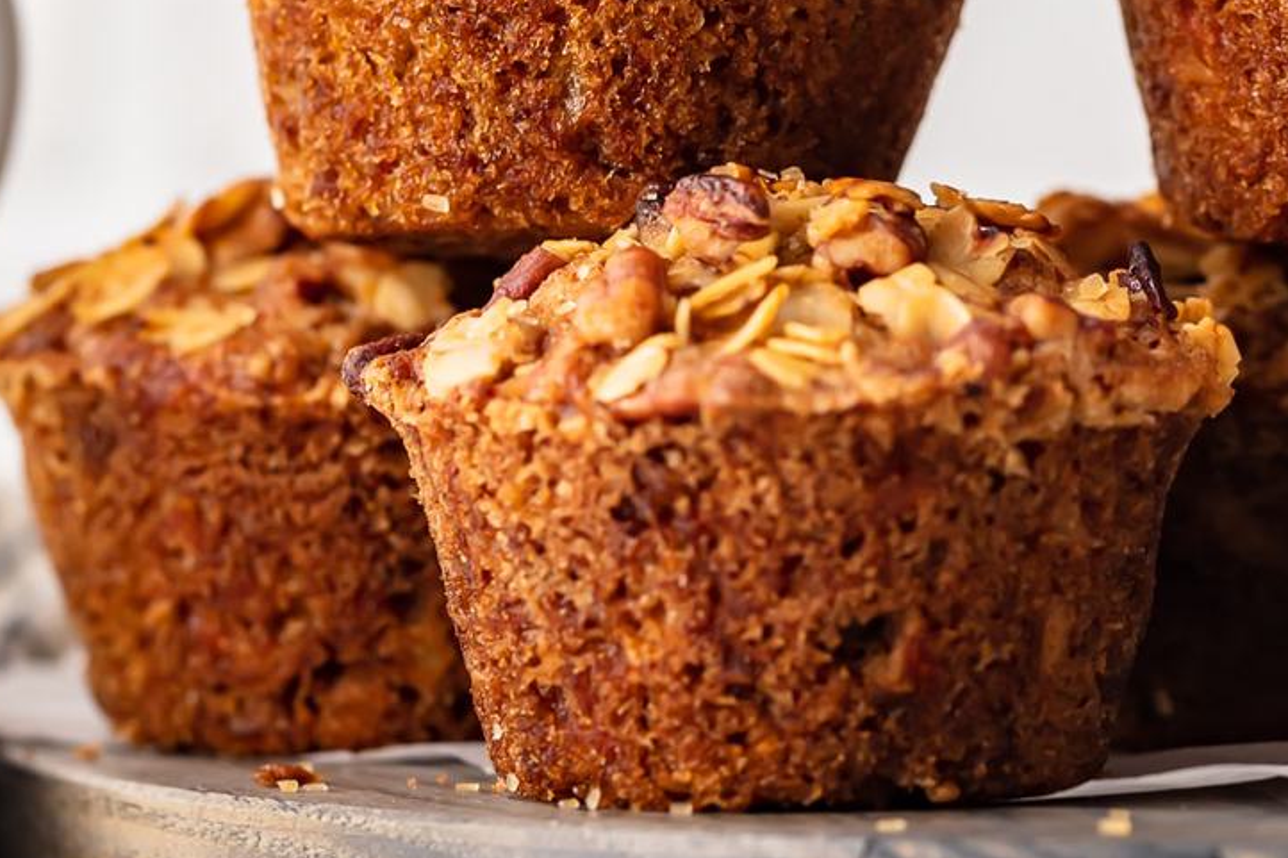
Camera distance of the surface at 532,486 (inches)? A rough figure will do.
19 inches.
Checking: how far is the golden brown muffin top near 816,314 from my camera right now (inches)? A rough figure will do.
19 inches.
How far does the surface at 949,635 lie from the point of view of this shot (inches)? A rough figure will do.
19 inches.
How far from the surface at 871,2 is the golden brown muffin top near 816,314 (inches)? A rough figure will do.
2 inches.
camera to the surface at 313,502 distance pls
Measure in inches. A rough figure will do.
21 inches.
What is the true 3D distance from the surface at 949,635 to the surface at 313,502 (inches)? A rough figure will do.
3 inches.
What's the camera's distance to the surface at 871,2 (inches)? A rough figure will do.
21 inches.
